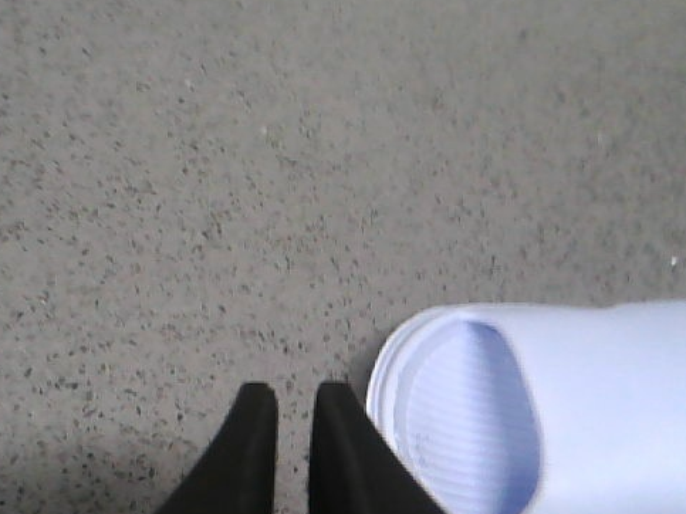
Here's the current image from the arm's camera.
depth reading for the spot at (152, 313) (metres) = 0.252
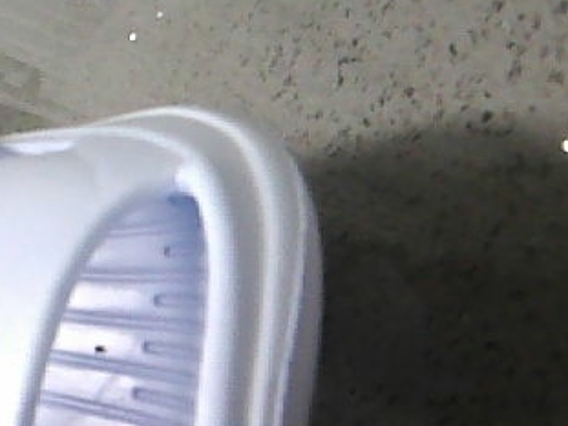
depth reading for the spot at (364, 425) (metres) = 0.193
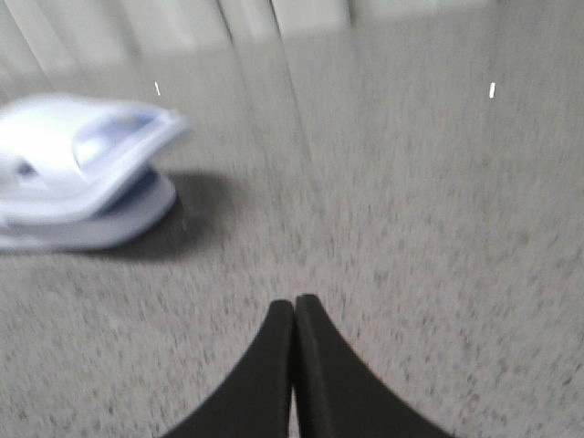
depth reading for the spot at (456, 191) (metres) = 0.275
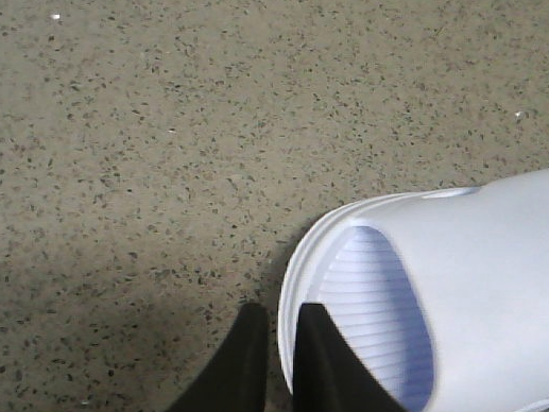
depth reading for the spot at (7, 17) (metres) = 0.242
